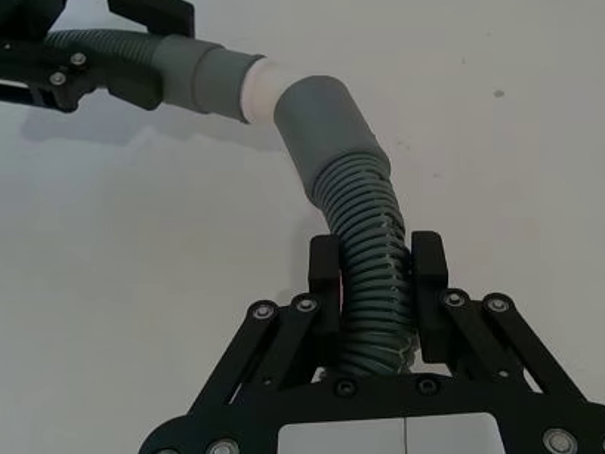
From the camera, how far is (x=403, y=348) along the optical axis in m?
0.156

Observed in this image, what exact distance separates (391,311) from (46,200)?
6.59 inches

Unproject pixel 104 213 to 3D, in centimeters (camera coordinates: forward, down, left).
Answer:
(24.9, -0.6, 8.2)

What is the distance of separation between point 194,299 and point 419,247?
0.320ft

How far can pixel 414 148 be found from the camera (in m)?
0.252

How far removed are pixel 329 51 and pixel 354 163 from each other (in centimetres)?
13.2

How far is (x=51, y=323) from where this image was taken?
22.6cm

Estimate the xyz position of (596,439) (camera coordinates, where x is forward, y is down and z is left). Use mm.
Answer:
(103, 39, -54)

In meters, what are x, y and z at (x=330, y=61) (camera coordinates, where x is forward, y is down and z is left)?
(0.284, -0.082, -0.014)

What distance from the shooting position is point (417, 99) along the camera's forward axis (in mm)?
266

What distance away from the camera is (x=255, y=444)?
10.9 cm

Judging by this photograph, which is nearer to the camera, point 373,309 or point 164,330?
point 373,309

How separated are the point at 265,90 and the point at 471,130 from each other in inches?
4.25

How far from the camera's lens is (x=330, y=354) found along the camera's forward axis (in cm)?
15.5

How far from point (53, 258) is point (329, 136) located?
12.9 centimetres

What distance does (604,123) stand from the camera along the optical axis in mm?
250

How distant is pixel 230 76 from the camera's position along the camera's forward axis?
0.196m

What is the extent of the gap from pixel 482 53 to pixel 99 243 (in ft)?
0.647

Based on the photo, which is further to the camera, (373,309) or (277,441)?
(373,309)

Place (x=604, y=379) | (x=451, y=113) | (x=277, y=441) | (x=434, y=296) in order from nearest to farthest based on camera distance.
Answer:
(x=277, y=441) → (x=434, y=296) → (x=604, y=379) → (x=451, y=113)

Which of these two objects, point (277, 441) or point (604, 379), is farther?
point (604, 379)

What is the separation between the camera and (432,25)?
0.954 ft

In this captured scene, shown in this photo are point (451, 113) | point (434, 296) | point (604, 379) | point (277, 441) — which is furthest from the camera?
point (451, 113)
